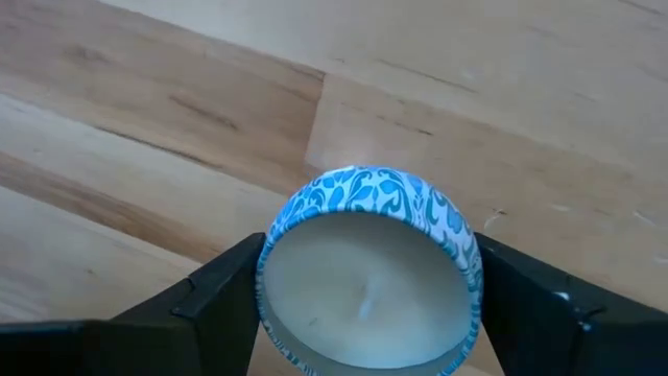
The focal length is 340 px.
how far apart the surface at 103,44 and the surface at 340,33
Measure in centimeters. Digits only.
6.6
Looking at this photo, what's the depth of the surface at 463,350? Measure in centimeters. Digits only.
8.5
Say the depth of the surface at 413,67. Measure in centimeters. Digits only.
8.1
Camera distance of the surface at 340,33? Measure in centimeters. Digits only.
8.1
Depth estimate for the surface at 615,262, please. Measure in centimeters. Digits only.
9.2
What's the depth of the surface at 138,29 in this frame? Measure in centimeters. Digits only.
8.9
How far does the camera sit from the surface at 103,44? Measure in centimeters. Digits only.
9.2
